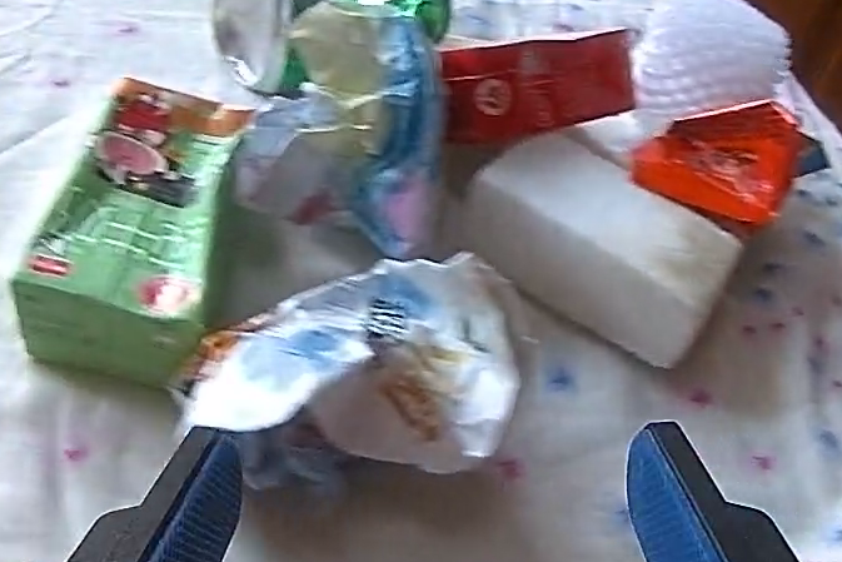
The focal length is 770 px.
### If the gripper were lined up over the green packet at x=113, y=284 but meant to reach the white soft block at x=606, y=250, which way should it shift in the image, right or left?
right

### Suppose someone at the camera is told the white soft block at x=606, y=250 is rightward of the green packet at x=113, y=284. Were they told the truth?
yes

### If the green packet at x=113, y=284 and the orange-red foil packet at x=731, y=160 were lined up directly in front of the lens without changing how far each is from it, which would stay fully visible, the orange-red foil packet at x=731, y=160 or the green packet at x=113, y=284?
the green packet

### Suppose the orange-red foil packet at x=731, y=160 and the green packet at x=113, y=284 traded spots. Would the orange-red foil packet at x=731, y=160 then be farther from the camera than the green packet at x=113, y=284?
no

